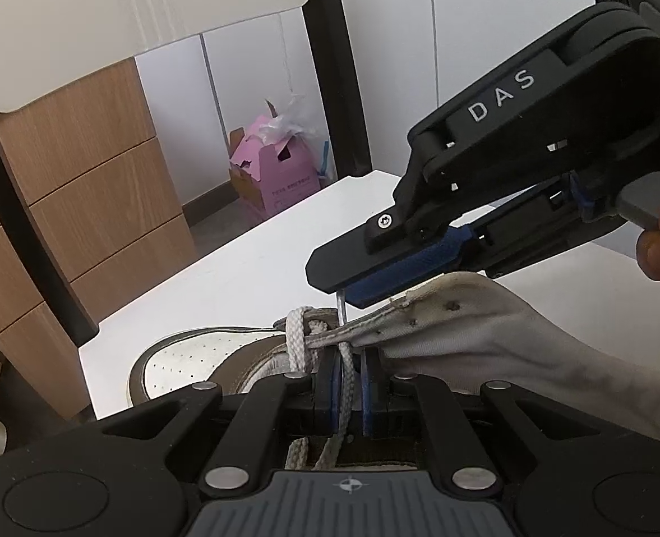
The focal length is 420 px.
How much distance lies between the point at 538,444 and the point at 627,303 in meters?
0.245

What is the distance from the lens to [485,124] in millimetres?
104

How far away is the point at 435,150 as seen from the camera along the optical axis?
0.114 m

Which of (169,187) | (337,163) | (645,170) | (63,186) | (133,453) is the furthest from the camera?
(169,187)

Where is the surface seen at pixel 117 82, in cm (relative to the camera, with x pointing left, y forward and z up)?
(31.3, 51.4, 26.6)

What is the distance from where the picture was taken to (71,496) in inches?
1.97

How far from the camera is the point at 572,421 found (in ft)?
0.238

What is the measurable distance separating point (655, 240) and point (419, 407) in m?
0.107

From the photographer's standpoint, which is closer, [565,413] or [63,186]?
[565,413]

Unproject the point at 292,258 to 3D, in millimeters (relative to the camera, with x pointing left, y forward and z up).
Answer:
(30, 340, 8)

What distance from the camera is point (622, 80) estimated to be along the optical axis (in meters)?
0.088

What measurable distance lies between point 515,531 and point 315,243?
0.313 metres

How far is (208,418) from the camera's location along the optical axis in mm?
86

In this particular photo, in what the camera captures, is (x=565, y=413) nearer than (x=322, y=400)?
Yes

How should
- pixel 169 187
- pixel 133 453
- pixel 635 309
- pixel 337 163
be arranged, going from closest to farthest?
pixel 133 453
pixel 635 309
pixel 337 163
pixel 169 187

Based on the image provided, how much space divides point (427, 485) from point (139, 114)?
0.646 meters

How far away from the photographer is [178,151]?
1.093m

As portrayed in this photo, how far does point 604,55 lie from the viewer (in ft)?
0.270

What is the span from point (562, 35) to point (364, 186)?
0.328 meters

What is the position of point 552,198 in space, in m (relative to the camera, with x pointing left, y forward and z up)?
(-0.095, 0.162, 0.030)

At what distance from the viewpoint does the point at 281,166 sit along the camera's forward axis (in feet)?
2.679

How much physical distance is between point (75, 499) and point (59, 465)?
1.1 cm

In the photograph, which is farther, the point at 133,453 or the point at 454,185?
the point at 454,185
